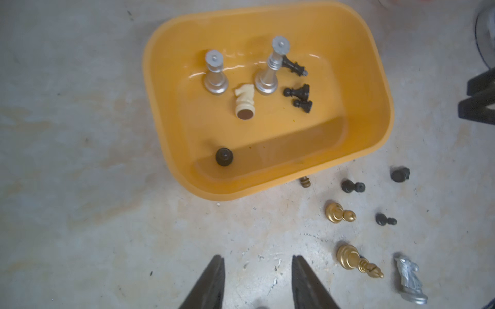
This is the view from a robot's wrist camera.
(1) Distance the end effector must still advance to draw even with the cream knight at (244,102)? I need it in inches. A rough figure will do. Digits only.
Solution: 6
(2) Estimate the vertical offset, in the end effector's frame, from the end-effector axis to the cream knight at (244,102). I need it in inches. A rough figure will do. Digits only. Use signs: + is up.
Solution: 2
